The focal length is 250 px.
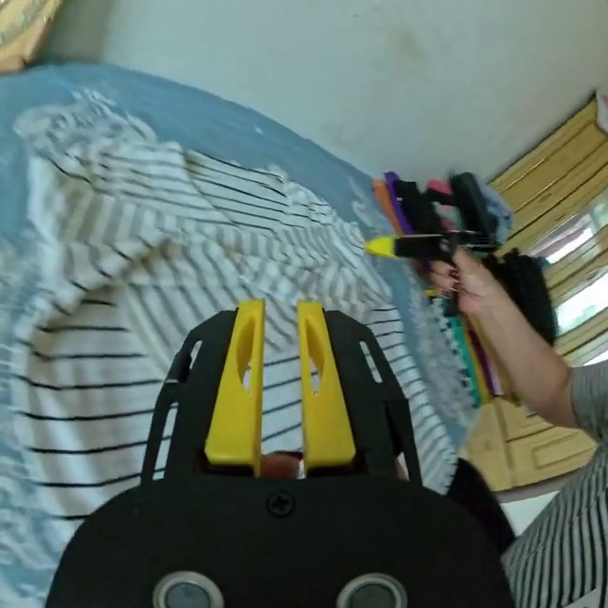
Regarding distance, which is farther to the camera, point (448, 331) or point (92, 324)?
point (448, 331)

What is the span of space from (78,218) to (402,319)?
75.4 centimetres

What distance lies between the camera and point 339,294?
1.718 feet

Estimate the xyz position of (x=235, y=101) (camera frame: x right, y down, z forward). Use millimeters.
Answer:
(-234, -743, 742)

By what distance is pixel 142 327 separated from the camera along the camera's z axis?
0.813 ft

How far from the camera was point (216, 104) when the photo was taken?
2.113ft

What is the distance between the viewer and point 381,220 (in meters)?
1.049

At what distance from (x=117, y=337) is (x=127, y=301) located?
45 mm

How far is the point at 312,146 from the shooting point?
0.978 m

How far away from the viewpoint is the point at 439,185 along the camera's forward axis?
154.9 cm

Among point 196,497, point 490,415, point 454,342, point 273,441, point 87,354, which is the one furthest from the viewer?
point 490,415

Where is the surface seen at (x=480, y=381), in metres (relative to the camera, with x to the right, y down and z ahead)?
(0.651, 0.274, 0.782)

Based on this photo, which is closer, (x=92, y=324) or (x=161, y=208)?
(x=92, y=324)

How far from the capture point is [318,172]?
0.853m

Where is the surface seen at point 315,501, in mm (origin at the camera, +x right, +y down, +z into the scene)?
(4, 44, 47)

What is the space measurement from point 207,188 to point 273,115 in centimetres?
67.8

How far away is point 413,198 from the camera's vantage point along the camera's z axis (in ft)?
3.638

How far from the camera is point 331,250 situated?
0.616 meters

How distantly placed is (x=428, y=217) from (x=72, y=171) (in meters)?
1.311

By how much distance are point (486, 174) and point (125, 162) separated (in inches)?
94.08

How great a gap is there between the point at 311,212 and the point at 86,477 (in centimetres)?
67.2

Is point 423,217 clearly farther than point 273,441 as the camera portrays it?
Yes

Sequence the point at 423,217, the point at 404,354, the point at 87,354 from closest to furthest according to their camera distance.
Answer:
1. the point at 87,354
2. the point at 404,354
3. the point at 423,217
